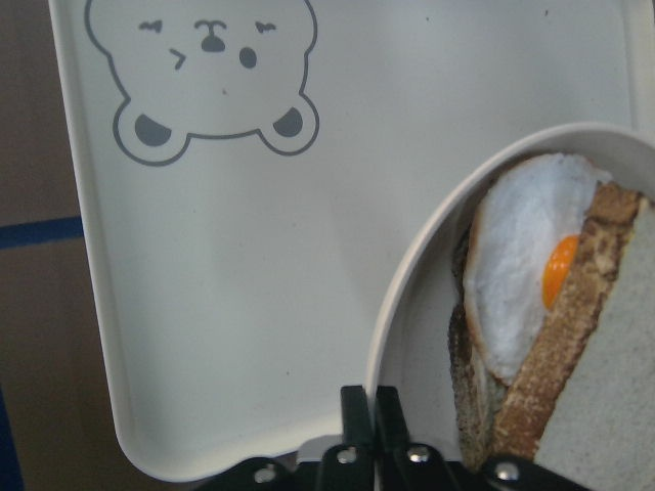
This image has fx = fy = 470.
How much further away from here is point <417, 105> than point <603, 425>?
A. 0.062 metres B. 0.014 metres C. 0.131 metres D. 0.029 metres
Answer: A
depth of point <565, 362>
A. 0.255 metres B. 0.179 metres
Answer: B
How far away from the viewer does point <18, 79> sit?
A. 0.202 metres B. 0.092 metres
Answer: A
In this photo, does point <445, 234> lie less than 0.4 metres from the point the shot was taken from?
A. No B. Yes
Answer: B
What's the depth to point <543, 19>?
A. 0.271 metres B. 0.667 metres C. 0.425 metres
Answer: A
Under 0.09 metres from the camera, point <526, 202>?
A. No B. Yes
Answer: A
